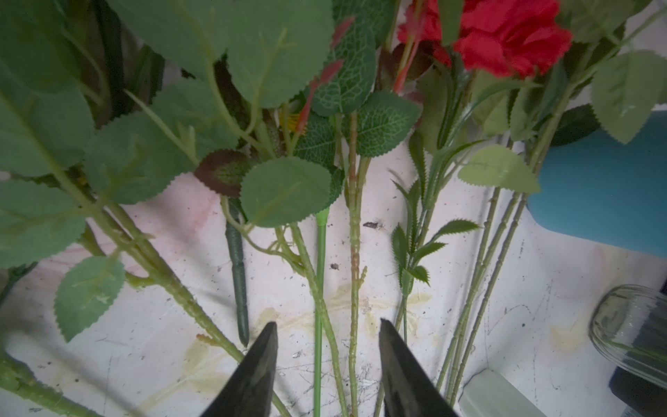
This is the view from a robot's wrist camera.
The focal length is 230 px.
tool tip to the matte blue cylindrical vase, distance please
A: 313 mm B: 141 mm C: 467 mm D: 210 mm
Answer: D
